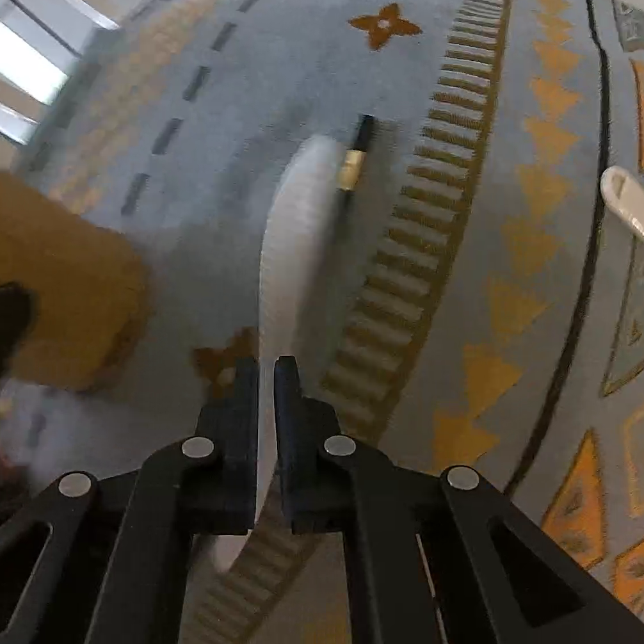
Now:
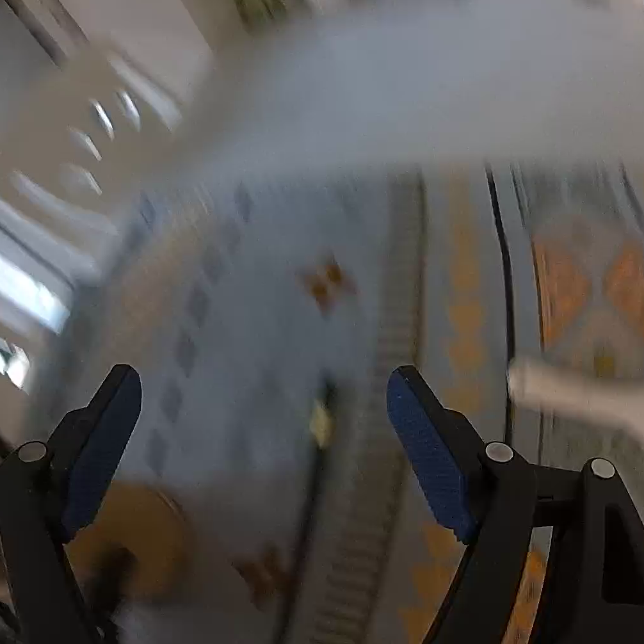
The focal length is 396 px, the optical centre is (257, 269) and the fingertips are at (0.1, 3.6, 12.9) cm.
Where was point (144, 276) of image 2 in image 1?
[169, 17]
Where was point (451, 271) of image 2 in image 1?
[538, 46]
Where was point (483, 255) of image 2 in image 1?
[576, 47]
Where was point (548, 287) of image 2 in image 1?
out of view
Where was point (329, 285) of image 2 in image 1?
[385, 26]
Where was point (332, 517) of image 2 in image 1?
[350, 275]
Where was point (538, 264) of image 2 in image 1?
[640, 82]
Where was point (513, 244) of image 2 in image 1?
[611, 53]
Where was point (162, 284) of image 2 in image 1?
[188, 21]
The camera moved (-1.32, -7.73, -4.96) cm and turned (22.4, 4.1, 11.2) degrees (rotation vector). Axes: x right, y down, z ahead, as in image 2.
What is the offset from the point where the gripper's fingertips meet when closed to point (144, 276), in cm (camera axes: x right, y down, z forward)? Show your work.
Match in image 1: (169, 17)
Lens distortion: too large to triangulate
Estimated depth: about 36.7 cm
Right of the camera: about -10.8 cm
Down from the camera: about 0.7 cm
Offset = (right, down, depth) - fingertips = (-10.8, 0.7, 36.7) - (0.1, 3.6, 12.9) = (-10.9, -2.9, 23.8) cm
Is that point where the fingertips would close? no
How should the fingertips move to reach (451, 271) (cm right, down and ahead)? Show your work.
Match in image 1: (538, 46)
Lens distortion: too large to triangulate
Estimated depth: about 23.9 cm
Right of the camera: about 12.8 cm
Down from the camera: about 0.1 cm
Offset = (right, down, depth) - fingertips = (12.8, 0.1, 23.9) - (0.1, 3.6, 12.9) = (12.7, -3.5, 11.0) cm
Is that point where the fingertips would close? no
